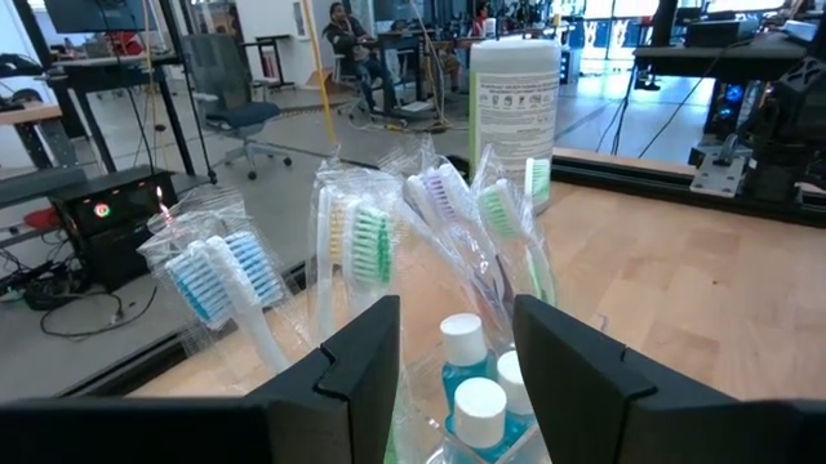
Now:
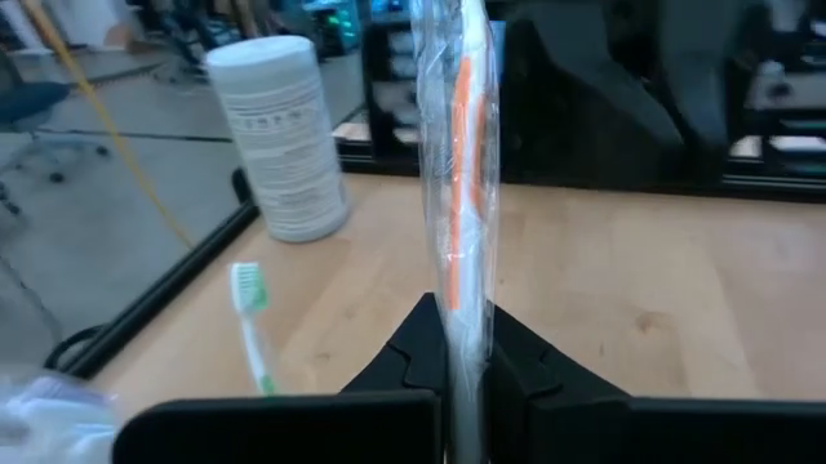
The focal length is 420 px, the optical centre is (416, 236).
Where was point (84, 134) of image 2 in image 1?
[277, 147]
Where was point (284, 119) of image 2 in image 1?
[527, 100]
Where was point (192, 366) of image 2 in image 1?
[410, 283]
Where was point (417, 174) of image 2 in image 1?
[611, 188]
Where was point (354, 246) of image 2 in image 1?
[552, 230]
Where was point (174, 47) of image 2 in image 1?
[361, 90]
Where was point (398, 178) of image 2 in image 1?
[592, 189]
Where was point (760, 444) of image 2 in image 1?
on the gripper
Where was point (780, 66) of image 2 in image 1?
out of view
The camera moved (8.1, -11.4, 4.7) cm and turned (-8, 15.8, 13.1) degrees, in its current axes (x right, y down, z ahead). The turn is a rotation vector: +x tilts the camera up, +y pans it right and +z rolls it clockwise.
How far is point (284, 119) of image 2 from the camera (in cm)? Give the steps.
Match in image 1: (527, 100)
Lens distortion: small
Without the rotation = (527, 100) rotated by (8, -15.8, -13.1) degrees = (371, 27)
Disparity in y = 27 - 119 = -92 px
Pixels from centre = 27 - 236 = -209 px
Depth = (focal length × move down - pixels from centre × move ahead) / disparity = (420 × (-11.4) - (-209) × 4.7) / (-92) = (-4788 - (-982.3)) / (-92) = -3805.7 / (-92) = 41.4 cm
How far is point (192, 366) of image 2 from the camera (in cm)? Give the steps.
Match in image 1: (410, 283)
Lens distortion: small
Without the rotation = (410, 283) rotated by (8, -15.8, -13.1) degrees = (297, 239)
Disparity in y = 239 - 366 = -127 px
Pixels from centre = 239 - 236 = 3 px
Depth = (focal length × move down - pixels from centre × move ahead) / disparity = (420 × (-11.4) - 3 × 4.7) / (-127) = (-4788 - 14.1) / (-127) = -4802.1 / (-127) = 37.8 cm
